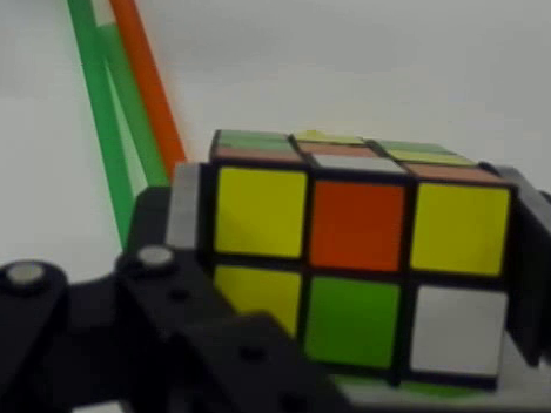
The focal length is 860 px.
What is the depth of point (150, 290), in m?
0.118
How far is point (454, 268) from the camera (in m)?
0.152
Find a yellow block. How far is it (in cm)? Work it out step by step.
Pixel: (461, 210)
Opposite edges: (414, 224), (505, 233)
Apparent span = √((505 − 414)² + (233 − 224)²) = 91 px
Physical span ≈ 1.6 cm
Depth = focal length × physical span ÷ apparent span = 860 × 1.6 ÷ 91 = 15.1 cm
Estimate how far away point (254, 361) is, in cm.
9.6
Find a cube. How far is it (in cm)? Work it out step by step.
Pixel: (461, 313)
Opposite edges: (411, 327), (502, 336)
Apparent span = √((502 − 411)² + (336 − 327)²) = 91 px
Physical span ≈ 1.6 cm
Depth = focal length × physical span ÷ apparent span = 860 × 1.6 ÷ 91 = 15.1 cm
